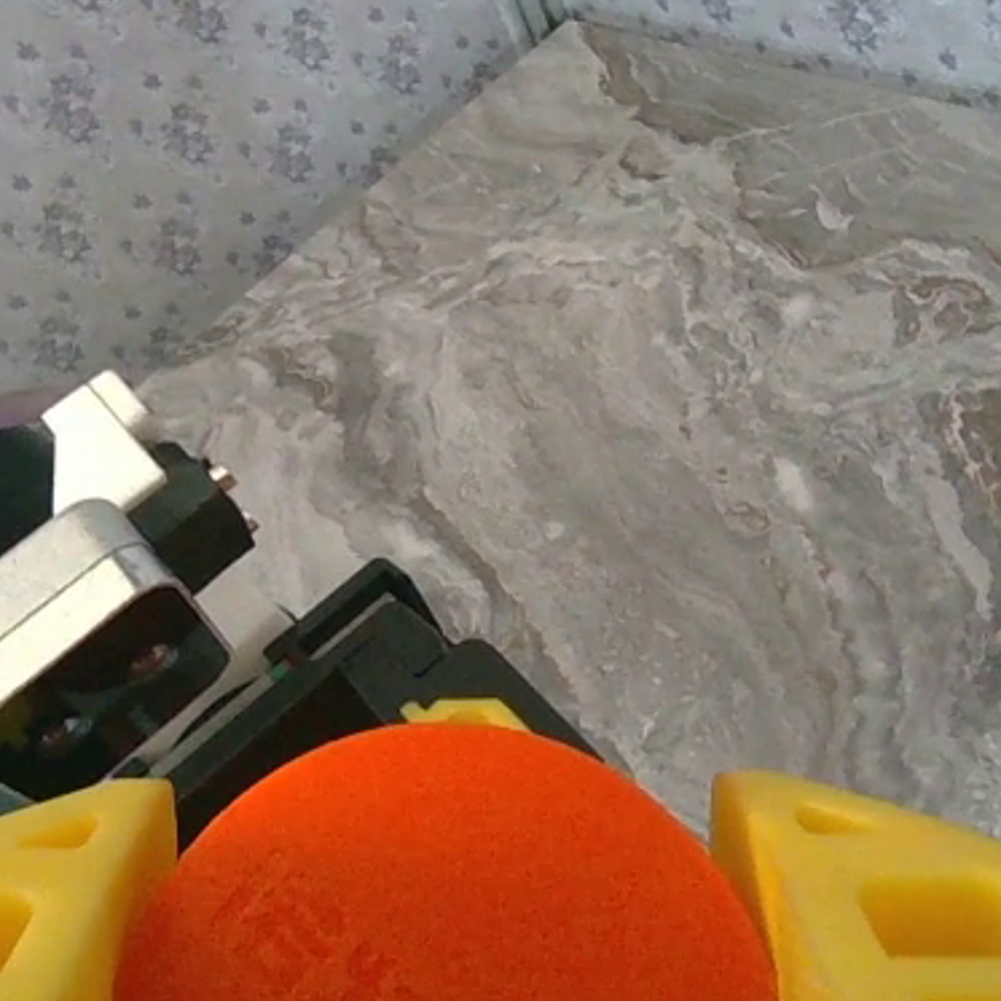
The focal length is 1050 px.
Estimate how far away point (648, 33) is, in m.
0.774
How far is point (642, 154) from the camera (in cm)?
68.0
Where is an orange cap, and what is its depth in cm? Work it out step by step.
Location: (433, 897)
Endpoints: (156, 899), (736, 899)
Size in the image = 736 - 156 = 580 px
Actual size ≈ 4.2 cm
Depth = focal length * actual size / size in the image = 1050 * 4.2 / 580 = 7.6 cm
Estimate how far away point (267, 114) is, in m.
0.799
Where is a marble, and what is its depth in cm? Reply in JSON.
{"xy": [827, 417], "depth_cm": 49.2}
